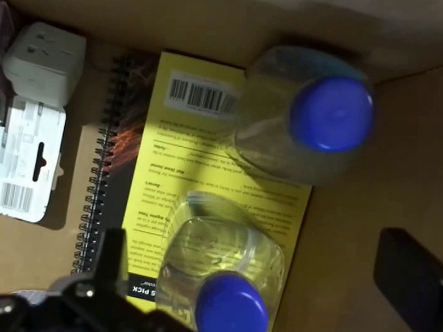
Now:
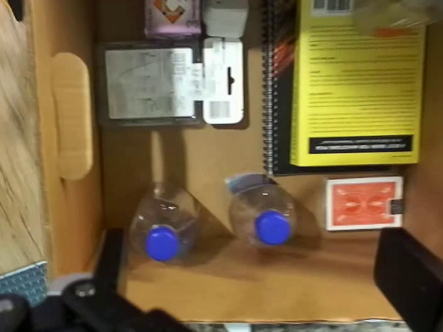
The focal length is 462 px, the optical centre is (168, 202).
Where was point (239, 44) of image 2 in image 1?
[62, 115]
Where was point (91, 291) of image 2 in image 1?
on the gripper
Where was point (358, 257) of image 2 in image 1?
out of view
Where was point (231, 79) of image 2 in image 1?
[41, 161]
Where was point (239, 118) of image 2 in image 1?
[38, 218]
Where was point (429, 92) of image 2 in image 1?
[298, 256]
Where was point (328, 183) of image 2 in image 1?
out of view
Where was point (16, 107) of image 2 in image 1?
out of view
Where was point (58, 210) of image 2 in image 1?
out of view
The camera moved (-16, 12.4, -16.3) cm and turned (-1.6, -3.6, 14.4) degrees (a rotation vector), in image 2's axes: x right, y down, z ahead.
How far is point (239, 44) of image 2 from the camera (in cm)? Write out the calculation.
Match in image 1: (62, 115)
Lens distortion: small
Without the rotation = (62, 115) rotated by (1.6, 3.6, -14.4) degrees = (72, 128)
Disparity in x = 72 - 239 = -167 px
Pixels from centre = 72 - 168 = -96 px
Depth = (focal length * move right - pixels from centre * move ahead) / disparity = (462 * (-16) - (-96) * (-16.3)) / (-167) = (-7392 - 1564.8) / (-167) = -8956.8 / (-167) = 53.6 cm
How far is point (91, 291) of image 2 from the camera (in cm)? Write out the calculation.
Match in image 1: it moves with the camera, so can't triangulate
Depth by eye ~ 11.5 cm
